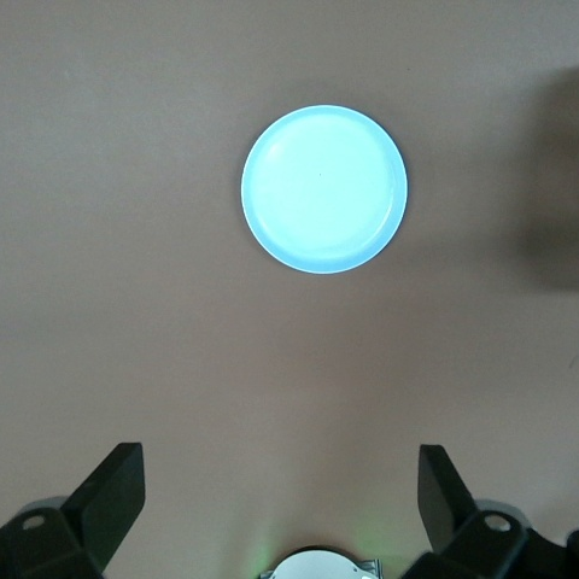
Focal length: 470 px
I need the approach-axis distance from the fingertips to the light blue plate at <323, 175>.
About 0.382 m
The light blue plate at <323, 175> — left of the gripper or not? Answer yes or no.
No
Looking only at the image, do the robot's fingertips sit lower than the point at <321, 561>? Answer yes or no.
No
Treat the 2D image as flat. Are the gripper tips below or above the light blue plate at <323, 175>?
Below
